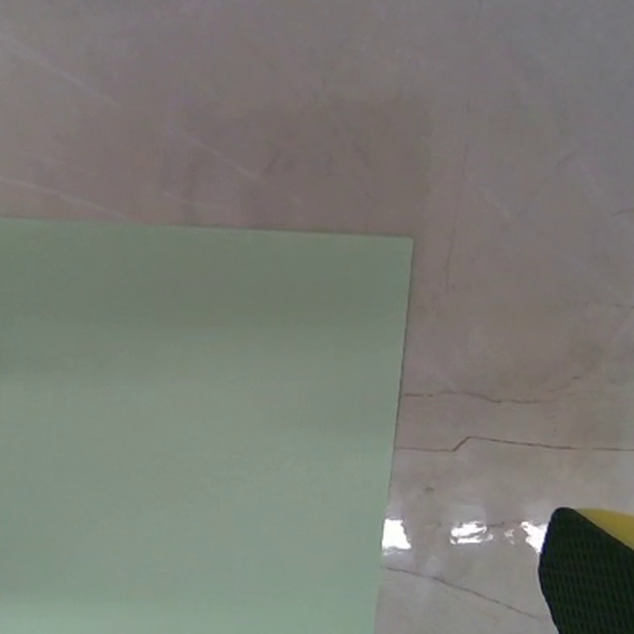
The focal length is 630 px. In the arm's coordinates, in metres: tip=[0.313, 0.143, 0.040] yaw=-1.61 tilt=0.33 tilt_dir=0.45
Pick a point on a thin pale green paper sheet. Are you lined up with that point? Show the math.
Thin pale green paper sheet: at (130, 422)
Where the gripper would land: (258, 462)
Error right in the picture ≈ -0.025 m
Error up in the picture ≈ 0.007 m
Picture right, in the arm's axes = (cos(yaw), sin(yaw)) = (cos(-1.61), sin(-1.61)) = (-0.039, -0.999)
Picture up, in the arm's axes = (-sin(yaw), cos(yaw)) = (0.999, -0.039)
Move = error right × picture right + error up × picture up = -0.025 × (-0.039, -0.999) + 0.007 × (0.999, -0.039) = (0.008, 0.025) m
Target = tip + move = (0.313, 0.143) + (0.008, 0.025) = (0.321, 0.168) m
Length of the move = √(0.008² + 0.025²) = 0.026 m
Lined up (within 0.02 m)? 0.026 ≥ 0.02, so no
